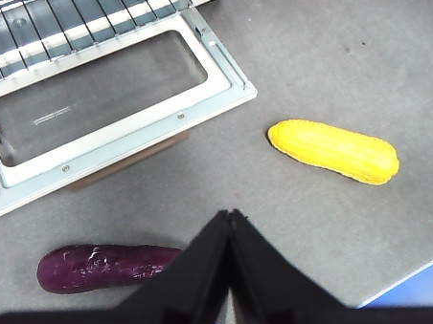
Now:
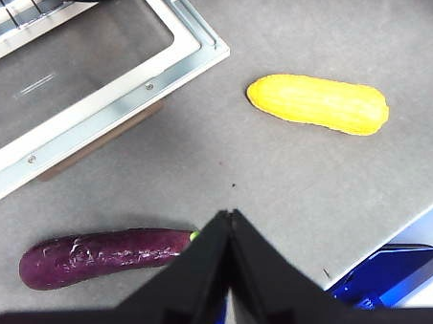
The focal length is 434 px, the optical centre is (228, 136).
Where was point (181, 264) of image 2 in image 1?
on the gripper
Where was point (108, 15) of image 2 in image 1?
[150, 52]
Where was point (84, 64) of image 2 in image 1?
[122, 92]
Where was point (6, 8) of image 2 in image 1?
[64, 33]
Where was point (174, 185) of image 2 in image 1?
[191, 211]
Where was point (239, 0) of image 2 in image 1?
[268, 52]
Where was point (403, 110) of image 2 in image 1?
[412, 166]
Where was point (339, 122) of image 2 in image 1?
[352, 169]
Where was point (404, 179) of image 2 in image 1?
[410, 231]
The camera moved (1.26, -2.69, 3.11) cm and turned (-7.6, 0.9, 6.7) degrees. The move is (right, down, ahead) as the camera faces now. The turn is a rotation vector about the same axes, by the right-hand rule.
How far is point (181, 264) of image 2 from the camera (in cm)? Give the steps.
Match in image 1: it moves with the camera, so can't triangulate
Estimated depth ≈ 9.5 cm
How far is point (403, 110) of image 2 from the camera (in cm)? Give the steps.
Match in image 1: (412, 166)
Lens distortion: small
Corrected for the turn = (412, 166) rotated by (7.6, -0.9, -6.7) degrees = (403, 87)
Shift in y = 87 - 110 = -23 px
Pixels from centre = 87 - 136 = -49 px
Depth = (focal length * move down - pixels from centre * move ahead) / shift = (434 * (-2.69) - (-49) * 3.11) / (-23) = (-1167.46 - (-152.39)) / (-23) = -1015.07 / (-23) = 44.1 cm
